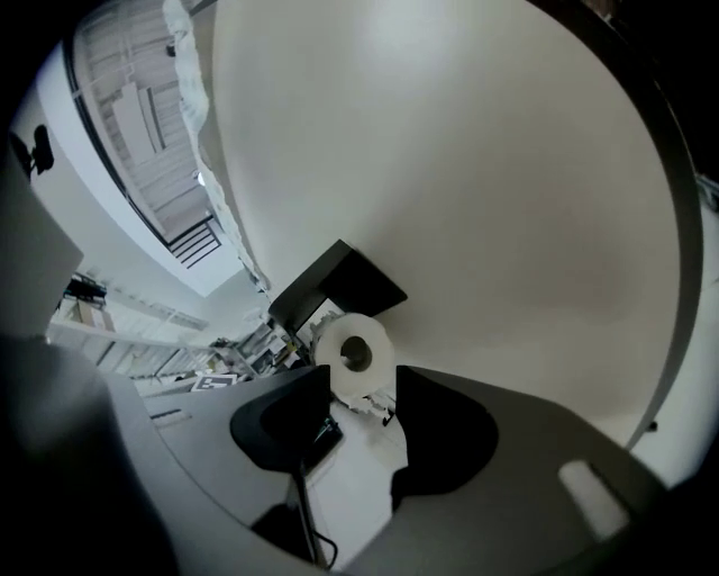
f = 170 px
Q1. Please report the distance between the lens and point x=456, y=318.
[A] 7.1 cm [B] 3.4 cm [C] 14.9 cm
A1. [C]

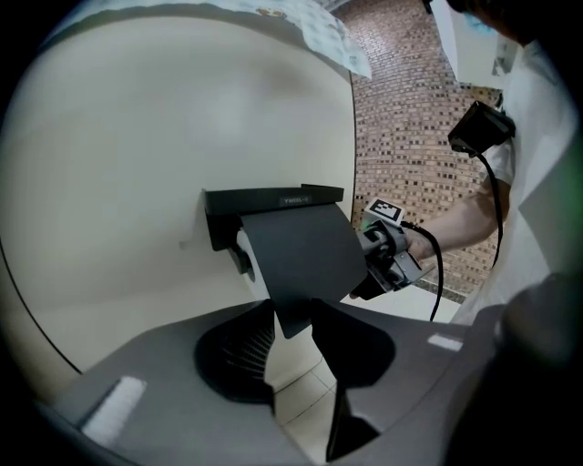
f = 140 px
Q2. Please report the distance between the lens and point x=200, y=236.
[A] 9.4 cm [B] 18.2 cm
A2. [B]

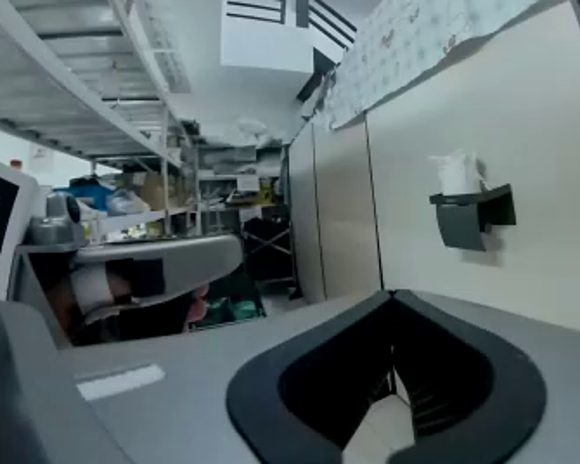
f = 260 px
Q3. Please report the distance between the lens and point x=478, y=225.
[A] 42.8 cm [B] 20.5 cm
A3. [A]

